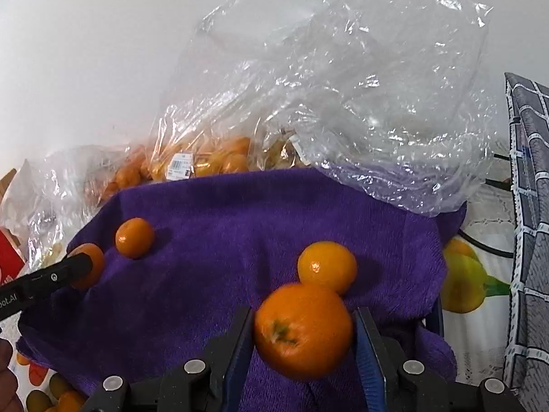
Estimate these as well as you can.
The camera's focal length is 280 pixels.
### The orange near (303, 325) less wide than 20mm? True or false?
False

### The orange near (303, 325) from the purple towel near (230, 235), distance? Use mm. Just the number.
150

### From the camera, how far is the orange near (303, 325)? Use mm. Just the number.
98

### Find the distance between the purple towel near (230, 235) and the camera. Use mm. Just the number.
230

